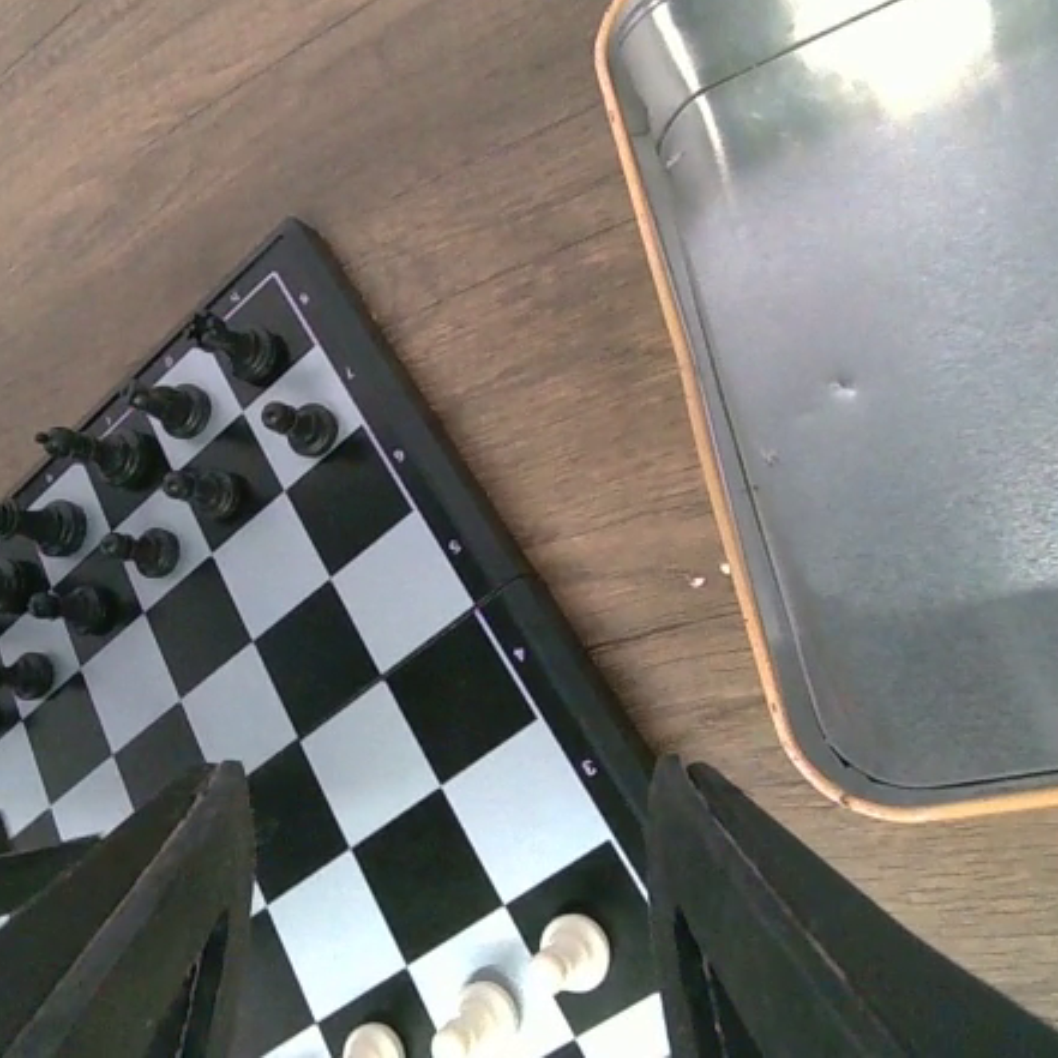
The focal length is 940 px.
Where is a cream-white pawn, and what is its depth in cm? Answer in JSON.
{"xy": [572, 960], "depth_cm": 20.2}
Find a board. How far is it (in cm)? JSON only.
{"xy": [353, 639], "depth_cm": 25.6}
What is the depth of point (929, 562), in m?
0.205
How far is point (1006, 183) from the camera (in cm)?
21.2
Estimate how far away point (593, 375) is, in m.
0.255
